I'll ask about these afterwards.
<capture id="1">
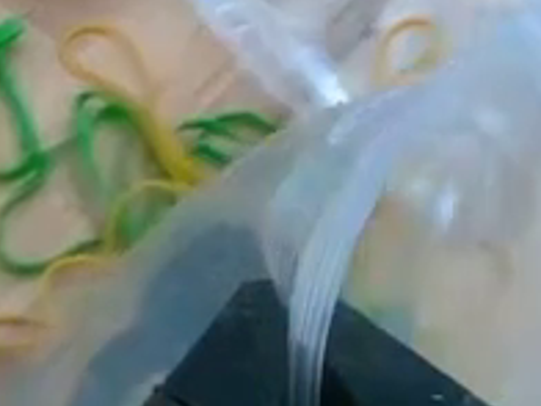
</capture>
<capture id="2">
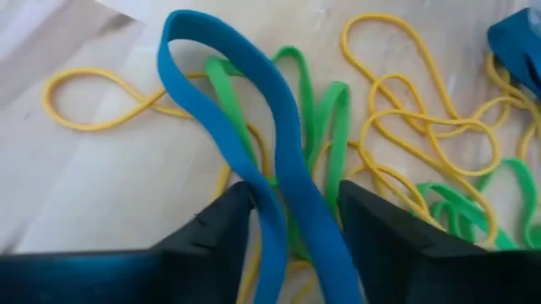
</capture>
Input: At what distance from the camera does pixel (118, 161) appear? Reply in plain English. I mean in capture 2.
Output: Pixel (118, 161) sits 99 mm from the camera.
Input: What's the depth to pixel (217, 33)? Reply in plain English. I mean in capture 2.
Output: Pixel (217, 33) is at a depth of 104 mm.
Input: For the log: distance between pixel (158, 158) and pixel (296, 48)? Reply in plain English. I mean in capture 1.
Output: Pixel (158, 158) and pixel (296, 48) are 91 mm apart.
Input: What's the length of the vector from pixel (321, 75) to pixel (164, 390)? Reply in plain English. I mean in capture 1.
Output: The vector from pixel (321, 75) to pixel (164, 390) has a length of 311 mm.
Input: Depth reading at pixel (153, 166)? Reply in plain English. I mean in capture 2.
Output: Pixel (153, 166) has a depth from the camera of 101 mm.
